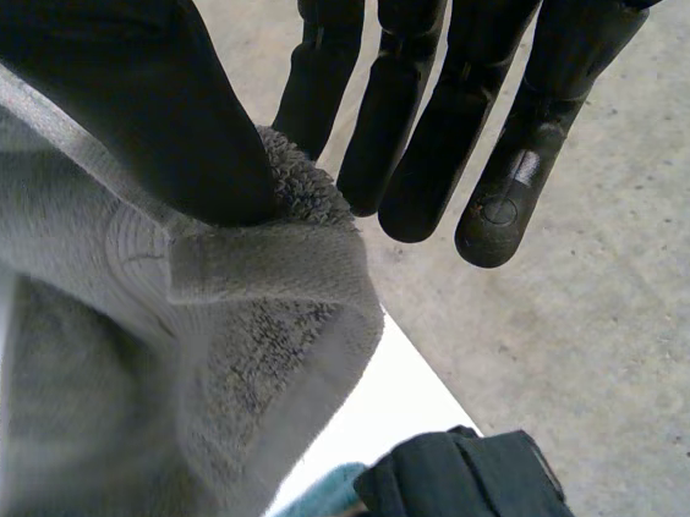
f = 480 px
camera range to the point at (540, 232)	25.1 inches
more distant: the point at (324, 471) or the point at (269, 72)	the point at (269, 72)
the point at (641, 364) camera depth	24.2 inches
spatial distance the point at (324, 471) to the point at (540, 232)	16.1 inches
